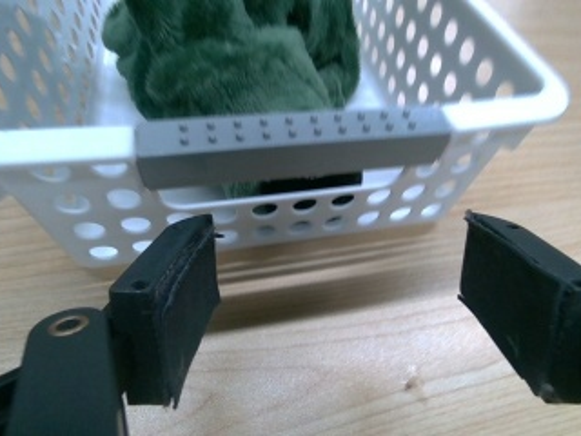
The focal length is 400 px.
- Report the depth value at point (463,349). Round it.
- 15 cm.
- What is the distance between the camera and point (187,347)? Round it.
- 8 cm.
- Tell me if point (503,164) is beyond 50 cm from the camera. (yes/no)
- No.
